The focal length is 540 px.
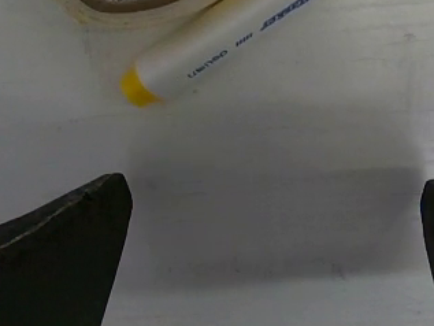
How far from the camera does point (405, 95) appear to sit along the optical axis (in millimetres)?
144

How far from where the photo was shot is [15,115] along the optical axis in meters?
0.159

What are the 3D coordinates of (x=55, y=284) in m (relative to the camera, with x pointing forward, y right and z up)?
(0.113, -0.031, -0.024)

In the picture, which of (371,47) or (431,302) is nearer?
(371,47)

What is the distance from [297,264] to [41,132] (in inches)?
3.29

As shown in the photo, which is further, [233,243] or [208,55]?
[233,243]

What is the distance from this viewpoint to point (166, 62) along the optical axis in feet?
0.458

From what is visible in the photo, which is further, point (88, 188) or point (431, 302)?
point (431, 302)

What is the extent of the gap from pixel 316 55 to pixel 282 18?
15 mm

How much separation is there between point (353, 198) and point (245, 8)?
0.063m

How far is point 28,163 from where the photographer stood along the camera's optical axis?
163 mm

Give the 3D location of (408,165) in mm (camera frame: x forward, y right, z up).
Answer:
(150, 55, -1)

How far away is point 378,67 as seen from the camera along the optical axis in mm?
143

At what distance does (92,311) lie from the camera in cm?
13.2

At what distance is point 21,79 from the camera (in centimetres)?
15.5

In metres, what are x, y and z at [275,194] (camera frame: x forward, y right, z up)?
(0.157, 0.017, -0.009)

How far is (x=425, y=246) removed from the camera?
0.144 meters

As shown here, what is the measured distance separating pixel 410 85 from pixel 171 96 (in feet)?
0.215

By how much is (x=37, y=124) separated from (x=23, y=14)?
3.0 centimetres

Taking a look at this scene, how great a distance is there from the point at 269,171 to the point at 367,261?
1.61 inches

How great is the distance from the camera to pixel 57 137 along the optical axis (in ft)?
0.523
